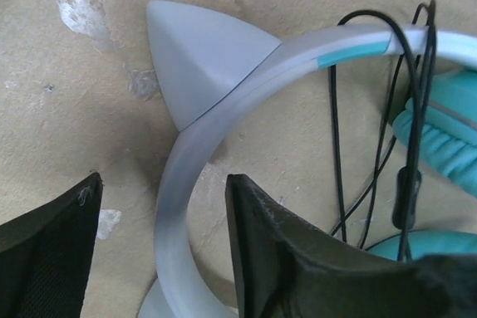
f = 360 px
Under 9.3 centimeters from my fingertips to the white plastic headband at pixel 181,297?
Yes

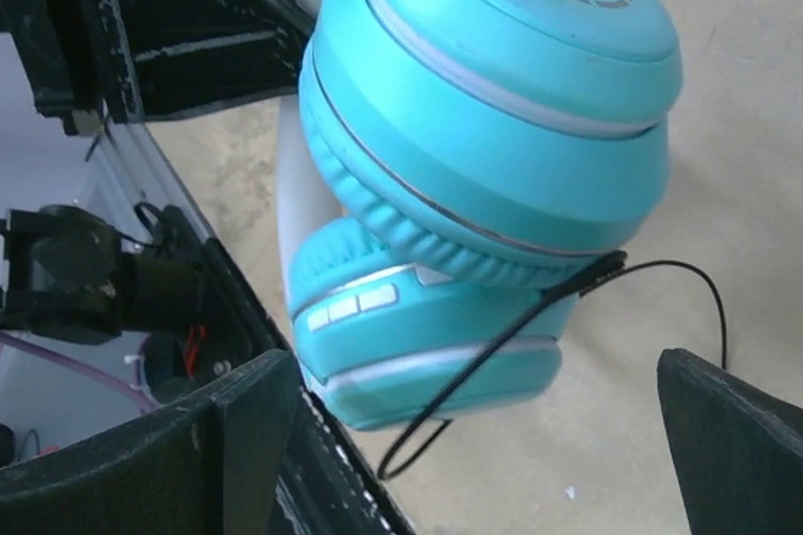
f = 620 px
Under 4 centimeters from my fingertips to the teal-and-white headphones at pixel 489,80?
No

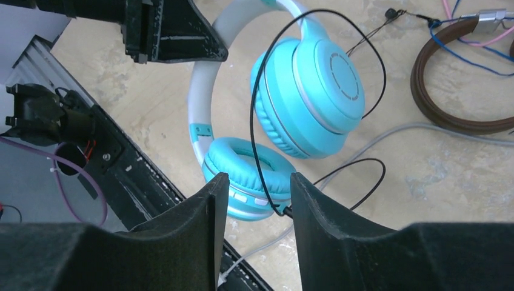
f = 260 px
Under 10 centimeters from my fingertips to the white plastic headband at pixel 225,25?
No

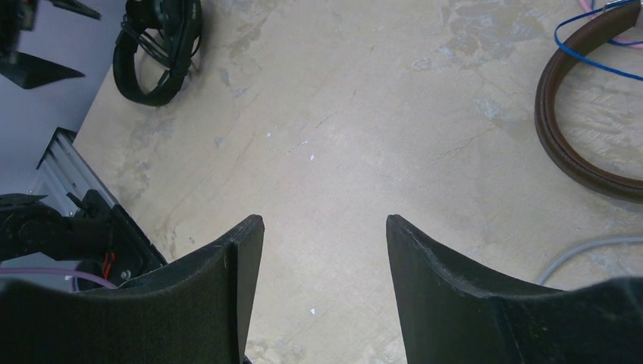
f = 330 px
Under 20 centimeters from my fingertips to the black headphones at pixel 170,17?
No

